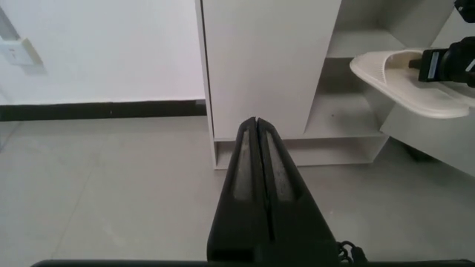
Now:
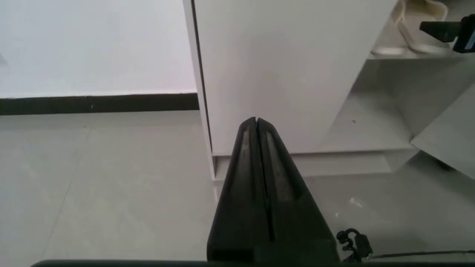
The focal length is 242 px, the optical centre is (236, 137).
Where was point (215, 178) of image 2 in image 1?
[217, 166]
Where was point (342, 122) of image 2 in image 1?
[321, 115]
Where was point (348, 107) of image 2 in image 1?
[326, 103]
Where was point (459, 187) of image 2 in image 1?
[428, 172]
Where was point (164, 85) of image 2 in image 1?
[173, 92]
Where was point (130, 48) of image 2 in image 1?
[147, 60]
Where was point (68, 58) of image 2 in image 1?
[96, 69]
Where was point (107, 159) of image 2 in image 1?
[123, 154]
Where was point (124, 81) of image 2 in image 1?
[140, 89]
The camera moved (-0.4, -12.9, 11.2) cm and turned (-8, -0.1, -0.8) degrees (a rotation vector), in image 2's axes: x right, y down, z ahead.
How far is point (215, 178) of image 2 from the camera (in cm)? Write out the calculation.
Match in image 1: (217, 166)
Lens distortion: small
Without the rotation = (217, 166) rotated by (8, 0.1, 0.8) degrees = (217, 132)
Shift in y = 132 - 178 = -46 px
Pixels from centre = 132 - 137 = -5 px
Depth = (focal length * move down - pixels from centre * move ahead) / shift = (242 * (-12.9) - (-5) * 11.2) / (-46) = (-3121.8 - (-56)) / (-46) = -3065.8 / (-46) = 66.6 cm
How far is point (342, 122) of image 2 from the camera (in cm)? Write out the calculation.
Match in image 1: (321, 115)
Lens distortion: small
Without the rotation = (321, 115) rotated by (8, 0.1, 0.8) degrees = (324, 81)
Shift in y = 81 - 122 = -41 px
Pixels from centre = 81 - 137 = -56 px
Depth = (focal length * move down - pixels from centre * move ahead) / shift = (242 * (-12.9) - (-56) * 11.2) / (-41) = (-3121.8 - (-627.2)) / (-41) = -2494.6 / (-41) = 60.8 cm
